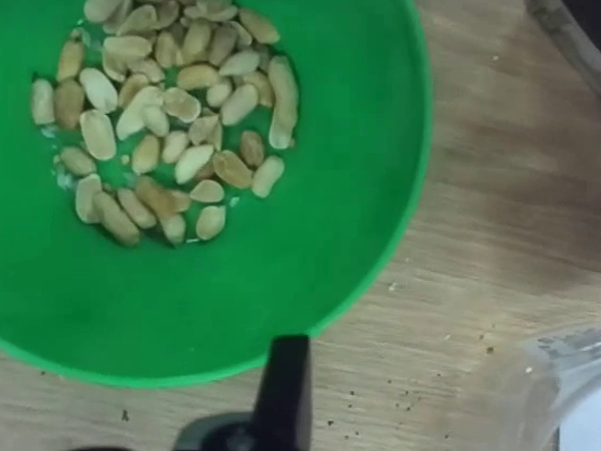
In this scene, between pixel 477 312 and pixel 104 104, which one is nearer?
pixel 104 104

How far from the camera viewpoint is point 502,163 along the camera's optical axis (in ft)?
0.970

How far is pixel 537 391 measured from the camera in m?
0.304

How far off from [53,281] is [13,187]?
33 millimetres

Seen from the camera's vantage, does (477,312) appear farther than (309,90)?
Yes

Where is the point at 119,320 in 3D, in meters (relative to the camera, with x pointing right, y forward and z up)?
(-0.055, 0.248, -0.029)

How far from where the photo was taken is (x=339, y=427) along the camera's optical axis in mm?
297

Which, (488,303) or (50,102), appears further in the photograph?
(488,303)

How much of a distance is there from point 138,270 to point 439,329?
112mm

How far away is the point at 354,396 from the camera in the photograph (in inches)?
11.69

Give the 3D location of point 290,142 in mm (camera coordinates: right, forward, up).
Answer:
(-3, 274, 28)

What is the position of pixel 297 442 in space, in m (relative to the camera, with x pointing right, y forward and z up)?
(0.000, 0.124, -0.034)

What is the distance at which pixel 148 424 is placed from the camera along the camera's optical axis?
0.955 feet

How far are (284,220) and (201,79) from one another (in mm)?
53

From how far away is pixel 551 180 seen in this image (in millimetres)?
298

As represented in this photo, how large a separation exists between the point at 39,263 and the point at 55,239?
0.013 m

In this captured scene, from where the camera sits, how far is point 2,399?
286mm

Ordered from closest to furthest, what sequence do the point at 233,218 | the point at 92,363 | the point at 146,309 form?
1. the point at 92,363
2. the point at 146,309
3. the point at 233,218

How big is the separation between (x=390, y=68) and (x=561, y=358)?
14.2 cm

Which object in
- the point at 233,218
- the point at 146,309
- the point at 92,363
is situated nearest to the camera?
the point at 92,363

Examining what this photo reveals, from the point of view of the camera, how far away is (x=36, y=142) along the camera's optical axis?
0.270 meters

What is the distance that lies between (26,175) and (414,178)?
0.126m

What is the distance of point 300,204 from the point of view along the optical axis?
0.887 feet
